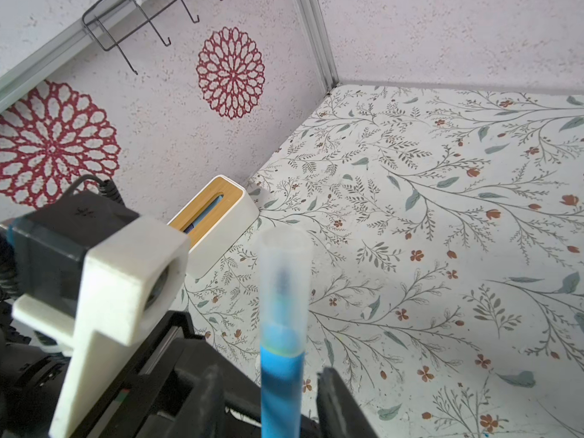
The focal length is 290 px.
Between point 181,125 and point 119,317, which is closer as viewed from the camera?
point 119,317

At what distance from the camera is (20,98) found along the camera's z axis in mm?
390

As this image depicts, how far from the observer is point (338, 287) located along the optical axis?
406 mm

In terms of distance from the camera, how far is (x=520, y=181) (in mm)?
398

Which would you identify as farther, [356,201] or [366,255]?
[356,201]

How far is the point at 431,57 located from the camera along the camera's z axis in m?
0.589

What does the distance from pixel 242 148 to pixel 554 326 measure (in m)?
0.616

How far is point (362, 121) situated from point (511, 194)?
0.306m

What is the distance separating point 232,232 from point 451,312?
35.8 cm

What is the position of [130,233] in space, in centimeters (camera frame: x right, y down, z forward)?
(-5.5, 0.5, 9.3)

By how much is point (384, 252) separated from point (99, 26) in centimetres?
53.5

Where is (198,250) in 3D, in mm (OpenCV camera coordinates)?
(-167, 52, 496)

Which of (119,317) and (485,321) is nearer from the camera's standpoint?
(119,317)

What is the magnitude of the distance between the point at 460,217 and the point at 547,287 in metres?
0.115

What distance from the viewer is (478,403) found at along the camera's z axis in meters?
0.281

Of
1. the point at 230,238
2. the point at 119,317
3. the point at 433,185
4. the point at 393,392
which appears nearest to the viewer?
the point at 119,317

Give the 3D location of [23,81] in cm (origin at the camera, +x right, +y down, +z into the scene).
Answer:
(-39.4, -18.9, 38.8)

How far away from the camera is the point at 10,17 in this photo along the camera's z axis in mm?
376

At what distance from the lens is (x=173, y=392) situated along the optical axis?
0.132 m

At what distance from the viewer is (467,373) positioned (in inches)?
11.71

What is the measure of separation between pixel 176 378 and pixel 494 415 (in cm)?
29.3

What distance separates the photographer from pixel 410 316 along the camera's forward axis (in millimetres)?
349

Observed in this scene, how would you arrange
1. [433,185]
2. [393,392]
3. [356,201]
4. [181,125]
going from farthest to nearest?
[181,125], [356,201], [433,185], [393,392]
